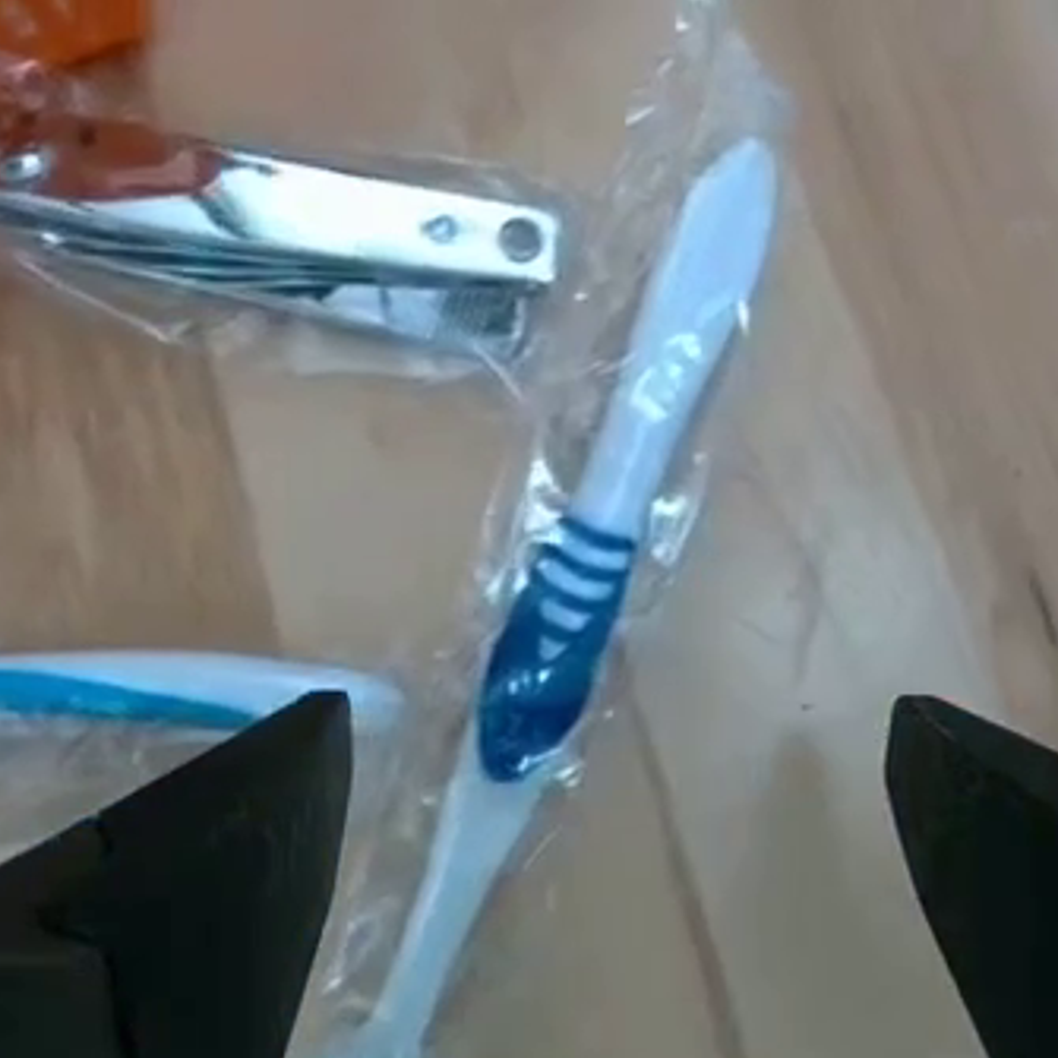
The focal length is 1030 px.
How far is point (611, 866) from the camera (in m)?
0.124
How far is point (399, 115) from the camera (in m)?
0.149
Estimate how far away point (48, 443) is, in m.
0.140
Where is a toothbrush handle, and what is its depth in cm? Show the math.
Position in the image: (484, 813)
Edges: (378, 1022), (495, 784)
Apparent size = √((495 − 378)² + (1022 − 784)²) = 265 px
True size ≈ 3.1 cm
Distance = focal length × true size ÷ apparent size = 1030 × 3.1 ÷ 265 = 12.0 cm
